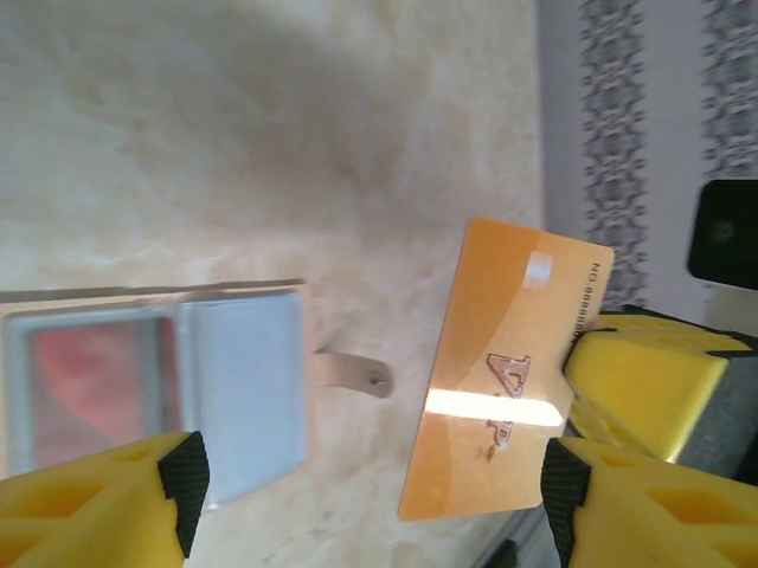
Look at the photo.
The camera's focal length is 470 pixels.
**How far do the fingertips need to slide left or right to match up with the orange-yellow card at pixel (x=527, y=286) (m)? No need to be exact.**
right: 0.04 m

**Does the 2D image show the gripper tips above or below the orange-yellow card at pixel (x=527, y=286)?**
below

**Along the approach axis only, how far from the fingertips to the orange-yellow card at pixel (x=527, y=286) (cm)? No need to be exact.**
about 4 cm

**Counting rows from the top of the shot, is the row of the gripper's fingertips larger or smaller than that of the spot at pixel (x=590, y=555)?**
smaller

